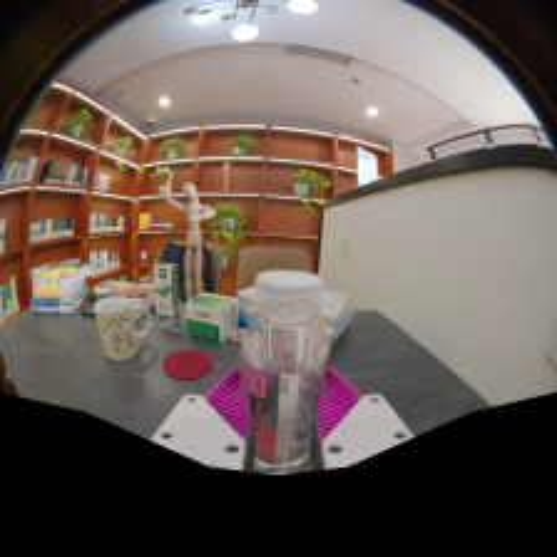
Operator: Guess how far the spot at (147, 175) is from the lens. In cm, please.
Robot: About 211.6 centimetres
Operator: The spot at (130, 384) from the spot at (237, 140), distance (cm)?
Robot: About 244.5 centimetres
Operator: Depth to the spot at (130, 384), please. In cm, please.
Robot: About 23.4 centimetres
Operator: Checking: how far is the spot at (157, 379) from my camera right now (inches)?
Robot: About 10.4 inches
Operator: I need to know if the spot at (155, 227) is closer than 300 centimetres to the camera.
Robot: Yes
